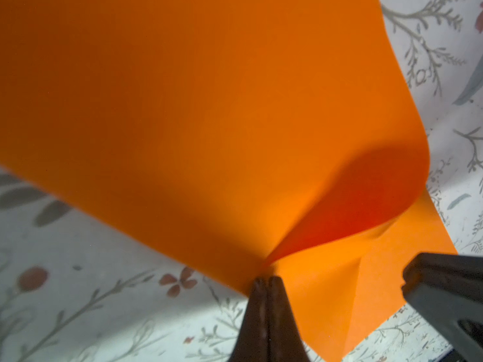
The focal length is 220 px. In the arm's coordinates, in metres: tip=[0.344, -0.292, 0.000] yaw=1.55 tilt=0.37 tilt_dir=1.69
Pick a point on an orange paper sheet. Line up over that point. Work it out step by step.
Orange paper sheet: pixel (202, 104)
Where the gripper would land: (264, 284)
Gap right in the image ≈ -0.019 m
Gap up in the image ≈ 0.075 m
Image right, in the arm's axes = (cos(yaw), sin(yaw)) = (cos(1.55), sin(1.55)) = (0.021, 1.000)
Image up, in the arm's axes = (-sin(yaw), cos(yaw)) = (-1.000, 0.021)
Move = gap right * image right + gap up * image up = -0.019 * (0.021, 1.000) + 0.075 * (-1.000, 0.021) = (-0.075, -0.017) m
Target = tip + move = (0.344, -0.292) + (-0.075, -0.017) = (0.269, -0.309) m
Length of the move = sqrt((-0.075)^2 + (-0.017)^2) = 0.077 m
Already lined up (within 0.02 m)? 0.077 >= 0.02, so no
